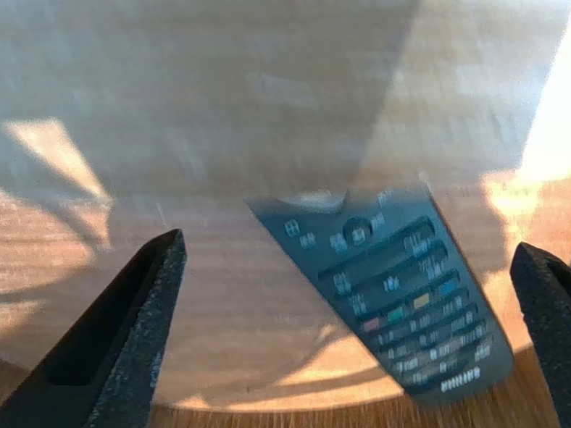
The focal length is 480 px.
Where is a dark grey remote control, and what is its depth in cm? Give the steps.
Pixel: (372, 248)
Opposite edges: (342, 318), (447, 230)
Size in the image = √((447 - 342)² + (318 - 230)²) = 137 px
True size ≈ 4.7 cm
Depth = focal length × true size / size in the image = 480 × 4.7 / 137 = 16.5 cm
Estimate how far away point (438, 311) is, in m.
0.165
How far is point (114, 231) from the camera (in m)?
0.165
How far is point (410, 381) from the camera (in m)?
0.186
